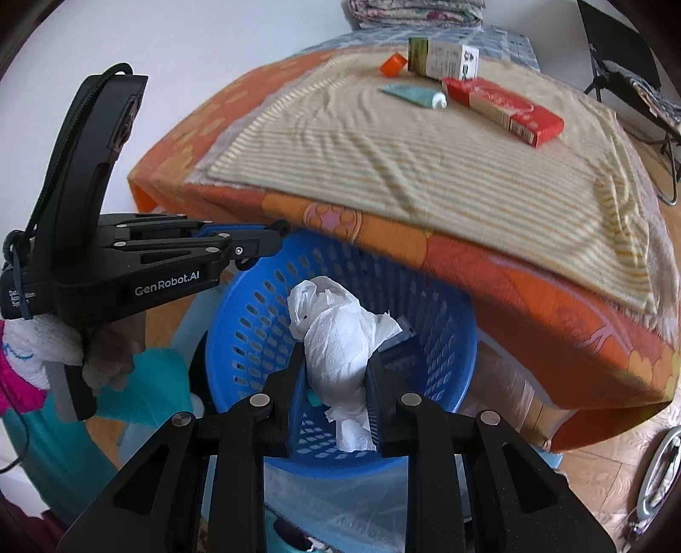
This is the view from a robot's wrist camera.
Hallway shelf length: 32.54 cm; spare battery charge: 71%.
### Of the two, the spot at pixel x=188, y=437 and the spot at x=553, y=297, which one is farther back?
the spot at x=553, y=297

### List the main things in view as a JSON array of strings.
["blue plastic basket", "crumpled white item", "black grippers", "red box", "green and white box", "tube", "small orange object", "striped cloth", "orange patterned cloth", "gloved hand", "folded fabric"]

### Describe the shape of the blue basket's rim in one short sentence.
The blue basket's rim is round.

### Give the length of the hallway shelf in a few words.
It is 32.54 cm.

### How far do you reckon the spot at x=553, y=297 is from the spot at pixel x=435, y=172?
about 0.135 m

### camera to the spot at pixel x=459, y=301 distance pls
about 0.198 m

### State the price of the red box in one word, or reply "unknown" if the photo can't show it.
Unknown

